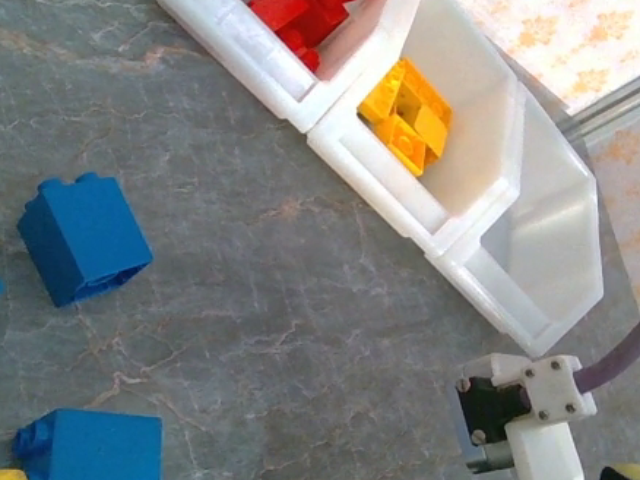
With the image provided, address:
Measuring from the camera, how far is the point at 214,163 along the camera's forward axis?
320 mm

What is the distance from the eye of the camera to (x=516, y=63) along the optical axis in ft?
2.55

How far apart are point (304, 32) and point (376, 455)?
279 mm

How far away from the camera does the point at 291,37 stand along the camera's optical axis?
374 millimetres

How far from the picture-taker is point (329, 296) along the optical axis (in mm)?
339

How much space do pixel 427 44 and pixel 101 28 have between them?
0.849 feet

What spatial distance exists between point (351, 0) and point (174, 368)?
0.30 metres

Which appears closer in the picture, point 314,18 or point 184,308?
point 184,308

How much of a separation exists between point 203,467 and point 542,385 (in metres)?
0.14

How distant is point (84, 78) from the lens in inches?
11.14

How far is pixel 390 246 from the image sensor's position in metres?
0.40

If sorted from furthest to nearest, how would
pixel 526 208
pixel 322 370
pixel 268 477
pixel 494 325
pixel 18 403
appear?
pixel 526 208 → pixel 494 325 → pixel 322 370 → pixel 268 477 → pixel 18 403

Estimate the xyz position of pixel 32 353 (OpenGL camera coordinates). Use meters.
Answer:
(-0.110, -0.043, -0.213)

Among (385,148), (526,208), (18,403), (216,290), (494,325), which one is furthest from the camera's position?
(526,208)

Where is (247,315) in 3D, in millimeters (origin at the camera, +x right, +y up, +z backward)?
(-37, -39, -291)

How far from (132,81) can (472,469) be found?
0.808 ft

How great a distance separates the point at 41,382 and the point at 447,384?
0.858 ft

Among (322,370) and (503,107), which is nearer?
(322,370)

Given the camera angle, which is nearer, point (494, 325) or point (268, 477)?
point (268, 477)

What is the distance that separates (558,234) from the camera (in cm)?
48.8

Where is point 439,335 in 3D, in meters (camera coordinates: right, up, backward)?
(0.083, -0.067, -0.398)

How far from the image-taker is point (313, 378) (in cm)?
30.4

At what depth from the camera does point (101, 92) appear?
28.7 centimetres
